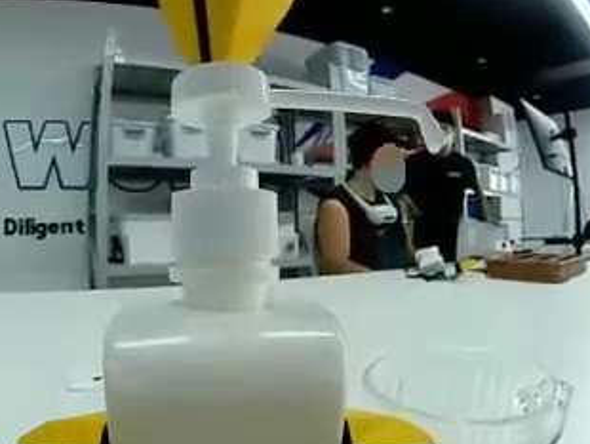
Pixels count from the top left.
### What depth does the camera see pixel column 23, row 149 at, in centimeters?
196.5 centimeters

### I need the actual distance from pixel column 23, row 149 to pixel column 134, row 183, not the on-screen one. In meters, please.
0.730 meters

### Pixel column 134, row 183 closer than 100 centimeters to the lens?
No

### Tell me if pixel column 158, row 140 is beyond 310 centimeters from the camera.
No

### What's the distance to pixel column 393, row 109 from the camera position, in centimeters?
15.9 centimeters

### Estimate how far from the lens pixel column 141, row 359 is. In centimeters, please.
7.8 centimeters

